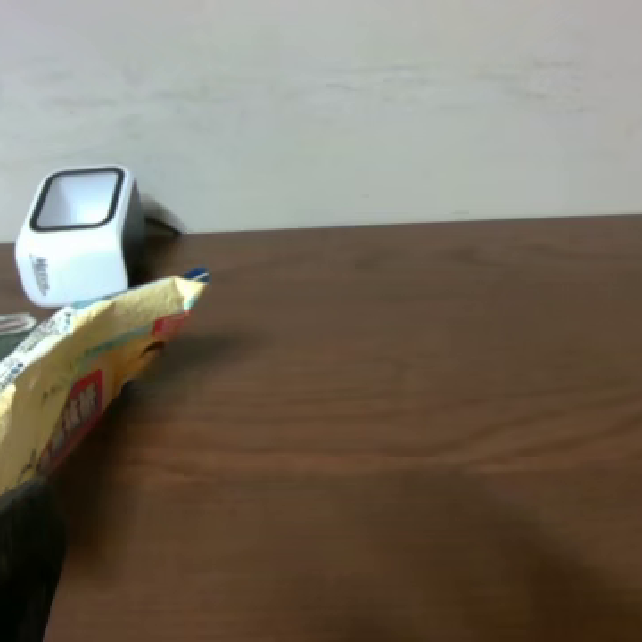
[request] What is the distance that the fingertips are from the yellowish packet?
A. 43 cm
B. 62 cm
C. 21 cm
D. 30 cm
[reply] C.
